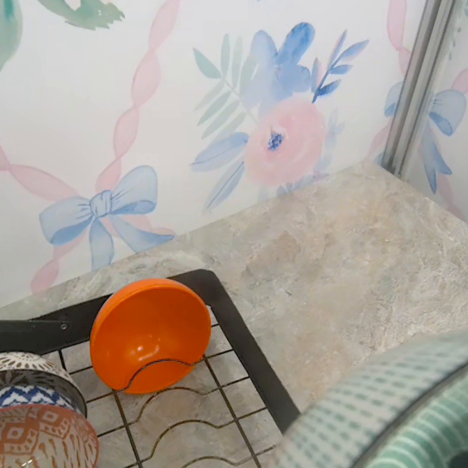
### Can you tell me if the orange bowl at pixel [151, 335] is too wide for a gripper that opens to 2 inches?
Yes

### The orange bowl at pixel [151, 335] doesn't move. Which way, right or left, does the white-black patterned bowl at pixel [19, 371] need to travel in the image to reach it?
Right

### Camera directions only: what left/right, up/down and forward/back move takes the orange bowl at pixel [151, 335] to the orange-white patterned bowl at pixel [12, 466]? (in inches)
Left: 4.0 inches, down: 3.7 inches, back: 2.3 inches

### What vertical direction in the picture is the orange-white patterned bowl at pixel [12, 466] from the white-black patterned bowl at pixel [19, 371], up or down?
Down

